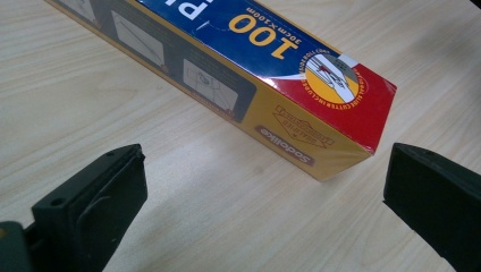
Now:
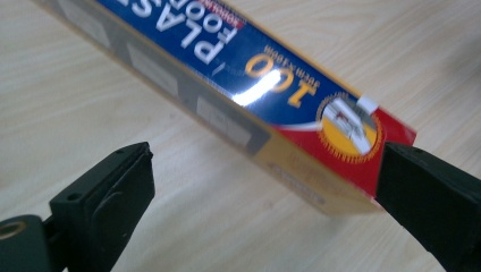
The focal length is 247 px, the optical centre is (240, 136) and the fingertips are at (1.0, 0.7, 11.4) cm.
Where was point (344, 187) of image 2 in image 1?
[331, 135]
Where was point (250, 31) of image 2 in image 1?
out of view
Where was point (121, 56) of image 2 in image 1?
[107, 32]
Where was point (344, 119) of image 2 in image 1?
[326, 72]
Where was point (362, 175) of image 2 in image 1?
[347, 120]
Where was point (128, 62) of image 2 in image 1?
[114, 38]
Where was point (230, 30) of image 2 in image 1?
out of view
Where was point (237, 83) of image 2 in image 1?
[222, 37]
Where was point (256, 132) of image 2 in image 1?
[243, 88]
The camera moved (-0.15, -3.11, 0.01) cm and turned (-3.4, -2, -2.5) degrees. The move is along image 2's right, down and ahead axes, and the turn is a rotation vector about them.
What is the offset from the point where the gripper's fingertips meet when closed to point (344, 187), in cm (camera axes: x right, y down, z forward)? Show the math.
Match in image 1: (331, 135)
Lens distortion: small
Corrected for the turn = (331, 135) rotated by (3.4, 2, 2.5) degrees = (341, 124)
Parallax in y = 124 - 187 = -63 px
Pixels from centre = 124 - 136 = -12 px
Depth = (focal length × move down - pixels from centre × move ahead) / parallax = (247 × (-3.11) - (-12) × 0.01) / (-63) = (-768.17 - (-0.12)) / (-63) = -768.05 / (-63) = 12.2 cm
Right of the camera = (x - centre x) × depth / focal length = (344 - 240) × 12.2 / 247 = 5.1 cm
Down from the camera = (y - centre y) × depth / focal length = (187 - 136) × 12.2 / 247 = 2.5 cm
From the fingertips = (right, down, depth) - fingertips = (5.1, 2.5, 12.2) - (1.0, 0.7, 11.4) = (4.1, 1.8, 0.8) cm
Between the fingers? no
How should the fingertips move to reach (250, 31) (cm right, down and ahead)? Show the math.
Match in image 1: out of view, so can't triangulate
Depth by eye ≈ 13.0 cm
Right of the camera = (x - centre x) × depth / focal length = (250 - 240) × 13.0 / 247 = 0.5 cm
Down from the camera = (y - centre y) × depth / focal length = (31 - 136) × 13.0 / 247 = -5.5 cm
From the fingertips = (right, down, depth) - fingertips = (0.5, -5.5, 13.0) - (1.0, 0.7, 11.4) = (-0.5, -6.2, 1.6) cm
Between the fingers? no
